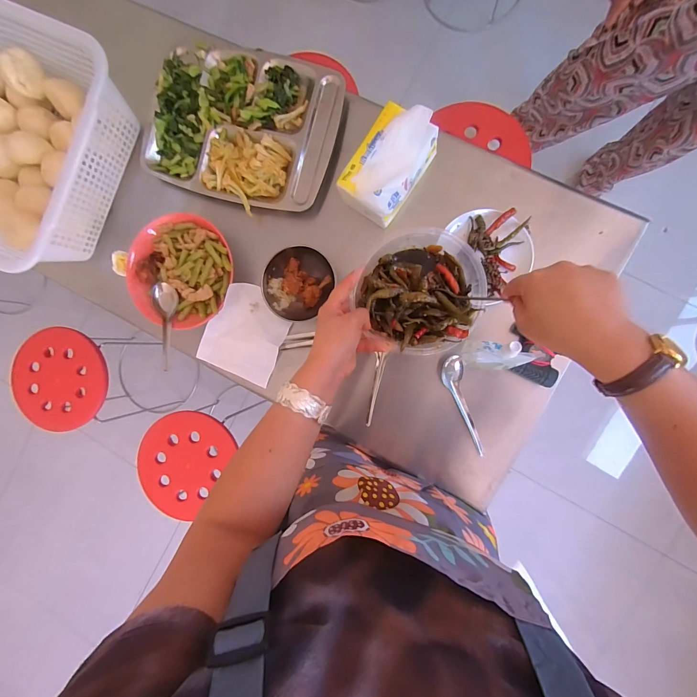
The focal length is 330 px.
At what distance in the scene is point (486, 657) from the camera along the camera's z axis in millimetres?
186

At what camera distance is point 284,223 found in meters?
0.623

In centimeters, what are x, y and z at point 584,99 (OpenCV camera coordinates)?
(54.7, -57.7, 77.1)

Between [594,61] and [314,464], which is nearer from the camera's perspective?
[314,464]

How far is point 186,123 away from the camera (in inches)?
23.30

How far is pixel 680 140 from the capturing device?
73.9 cm

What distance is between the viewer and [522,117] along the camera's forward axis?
3.359 ft

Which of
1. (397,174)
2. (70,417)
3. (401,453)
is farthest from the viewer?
(70,417)

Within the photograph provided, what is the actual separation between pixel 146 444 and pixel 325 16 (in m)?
1.817

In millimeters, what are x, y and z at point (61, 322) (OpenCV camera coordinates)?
(-1356, -121, 1573)

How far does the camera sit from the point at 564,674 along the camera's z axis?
17.7 centimetres

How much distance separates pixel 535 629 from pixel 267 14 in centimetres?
211.6

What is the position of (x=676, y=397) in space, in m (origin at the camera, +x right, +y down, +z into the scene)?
(0.233, 0.035, 0.236)

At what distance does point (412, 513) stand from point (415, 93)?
1.638m

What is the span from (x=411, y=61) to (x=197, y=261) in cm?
137.2

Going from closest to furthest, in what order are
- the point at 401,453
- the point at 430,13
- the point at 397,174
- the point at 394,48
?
the point at 397,174, the point at 401,453, the point at 430,13, the point at 394,48

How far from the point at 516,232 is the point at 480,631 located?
514 mm

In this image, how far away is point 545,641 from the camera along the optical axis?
0.641ft

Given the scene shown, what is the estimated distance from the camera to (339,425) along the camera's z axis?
75.1 centimetres

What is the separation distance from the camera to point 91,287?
70.5cm

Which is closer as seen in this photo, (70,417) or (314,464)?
(314,464)

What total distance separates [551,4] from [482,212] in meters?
1.195
